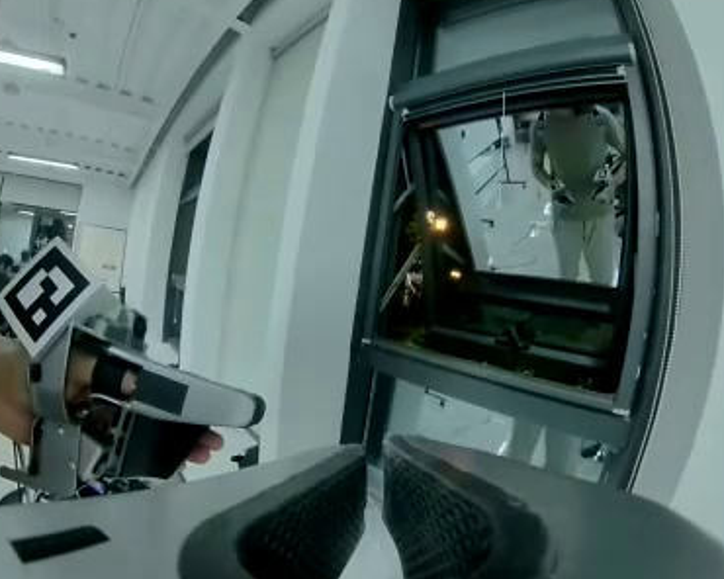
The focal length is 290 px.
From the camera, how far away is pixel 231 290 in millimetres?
1405

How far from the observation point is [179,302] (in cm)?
237.1

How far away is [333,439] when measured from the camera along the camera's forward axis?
0.87m

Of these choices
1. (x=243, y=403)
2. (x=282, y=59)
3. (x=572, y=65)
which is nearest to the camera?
(x=243, y=403)

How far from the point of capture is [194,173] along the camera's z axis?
96.31 inches

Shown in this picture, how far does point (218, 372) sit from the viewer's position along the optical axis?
4.701 feet

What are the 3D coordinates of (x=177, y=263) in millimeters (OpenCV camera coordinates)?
(-1708, -247, 2484)

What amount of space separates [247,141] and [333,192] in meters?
0.99

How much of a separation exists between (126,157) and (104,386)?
544.7 cm

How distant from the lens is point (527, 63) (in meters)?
0.57

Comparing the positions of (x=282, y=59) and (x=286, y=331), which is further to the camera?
(x=282, y=59)

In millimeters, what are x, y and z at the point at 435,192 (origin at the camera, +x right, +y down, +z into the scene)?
(264, -352, 1020)

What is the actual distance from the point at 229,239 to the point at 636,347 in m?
1.60

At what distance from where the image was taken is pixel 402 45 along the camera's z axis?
0.89 metres

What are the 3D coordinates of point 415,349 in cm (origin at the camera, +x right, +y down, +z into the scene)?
(14.8, 16.5, 79.3)

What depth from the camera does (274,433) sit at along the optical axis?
0.72 m

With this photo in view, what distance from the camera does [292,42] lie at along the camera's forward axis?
1329mm

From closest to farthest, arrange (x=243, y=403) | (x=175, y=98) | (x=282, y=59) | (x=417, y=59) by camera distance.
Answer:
1. (x=243, y=403)
2. (x=417, y=59)
3. (x=282, y=59)
4. (x=175, y=98)

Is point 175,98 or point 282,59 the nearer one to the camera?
point 282,59

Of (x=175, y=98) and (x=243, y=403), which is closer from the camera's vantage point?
(x=243, y=403)

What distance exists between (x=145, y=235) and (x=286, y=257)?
9.415 feet

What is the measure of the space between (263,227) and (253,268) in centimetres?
18.6

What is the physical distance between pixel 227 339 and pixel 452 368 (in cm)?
113.8
